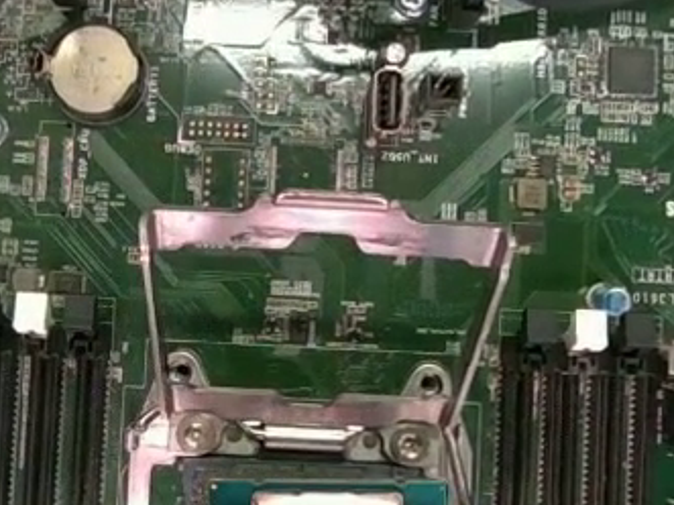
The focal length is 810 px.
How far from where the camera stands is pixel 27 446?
173 mm

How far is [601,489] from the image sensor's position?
182 mm

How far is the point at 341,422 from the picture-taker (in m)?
0.175

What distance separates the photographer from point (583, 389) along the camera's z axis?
181mm

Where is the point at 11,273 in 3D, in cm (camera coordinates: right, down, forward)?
(-7.3, 0.5, 17.6)

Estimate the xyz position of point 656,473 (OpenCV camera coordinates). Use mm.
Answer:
(68, 47, 178)

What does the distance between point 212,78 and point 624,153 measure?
9.6cm

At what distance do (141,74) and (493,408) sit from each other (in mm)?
108

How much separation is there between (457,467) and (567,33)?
102 millimetres

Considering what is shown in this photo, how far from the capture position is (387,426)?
0.576 feet

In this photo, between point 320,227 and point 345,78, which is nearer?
point 320,227

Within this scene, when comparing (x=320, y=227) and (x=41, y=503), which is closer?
(x=320, y=227)

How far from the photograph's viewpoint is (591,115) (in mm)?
190

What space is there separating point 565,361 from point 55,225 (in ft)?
0.381

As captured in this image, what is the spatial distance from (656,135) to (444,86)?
5.2cm

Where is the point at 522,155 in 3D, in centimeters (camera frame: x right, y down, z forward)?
(4.2, -2.2, 18.8)

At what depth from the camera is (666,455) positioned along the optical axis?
0.175 metres

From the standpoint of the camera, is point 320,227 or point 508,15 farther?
point 508,15

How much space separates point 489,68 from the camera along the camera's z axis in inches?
7.40

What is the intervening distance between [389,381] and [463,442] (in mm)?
21

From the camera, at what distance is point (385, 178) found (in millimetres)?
185
